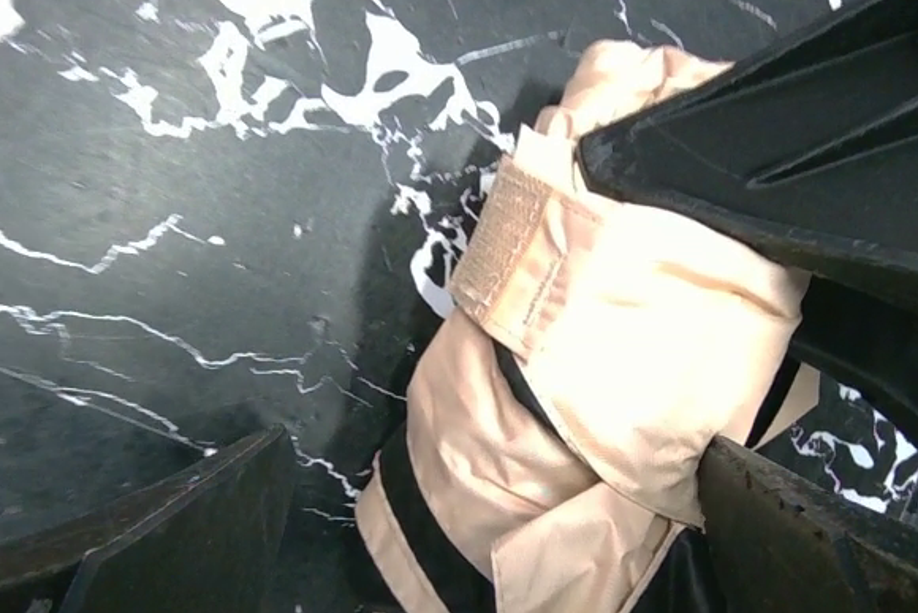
To grab the fabric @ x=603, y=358, do I steer left or right?
1) left
2) right
2
